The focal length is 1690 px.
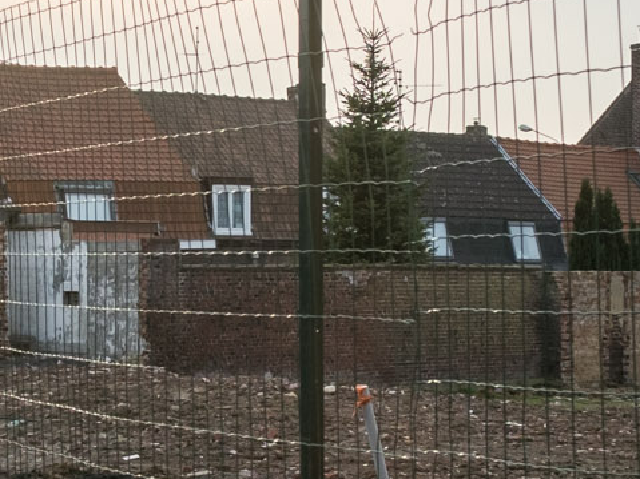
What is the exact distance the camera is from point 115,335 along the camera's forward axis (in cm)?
399

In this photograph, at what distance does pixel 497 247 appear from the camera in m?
3.04

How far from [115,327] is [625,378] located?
4.69 ft

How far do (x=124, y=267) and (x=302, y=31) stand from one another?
35.3 inches

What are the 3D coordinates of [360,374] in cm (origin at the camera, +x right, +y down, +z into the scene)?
(8, 27, 340)

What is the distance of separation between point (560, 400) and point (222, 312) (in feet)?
2.81

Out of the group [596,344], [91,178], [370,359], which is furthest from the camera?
[91,178]

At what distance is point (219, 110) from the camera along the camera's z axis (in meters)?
3.67

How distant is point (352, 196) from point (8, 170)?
1.31m

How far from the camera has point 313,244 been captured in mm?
3293

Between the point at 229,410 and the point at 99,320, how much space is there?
0.45 metres

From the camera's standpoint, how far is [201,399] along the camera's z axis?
3.84 metres

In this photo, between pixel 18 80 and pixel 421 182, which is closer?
pixel 421 182

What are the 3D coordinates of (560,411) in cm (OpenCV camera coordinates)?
(53, 38, 373)

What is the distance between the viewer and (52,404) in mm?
4169

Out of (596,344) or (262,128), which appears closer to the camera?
(596,344)

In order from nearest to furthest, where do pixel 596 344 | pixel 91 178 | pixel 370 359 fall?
pixel 596 344
pixel 370 359
pixel 91 178

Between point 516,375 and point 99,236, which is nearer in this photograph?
point 516,375

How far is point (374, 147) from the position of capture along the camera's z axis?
11.0 feet

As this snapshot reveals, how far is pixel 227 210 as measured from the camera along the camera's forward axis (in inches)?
147

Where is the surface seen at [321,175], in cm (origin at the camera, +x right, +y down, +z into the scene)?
(0, -12, 328)

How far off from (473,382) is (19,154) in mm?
1732

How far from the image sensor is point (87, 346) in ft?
13.4
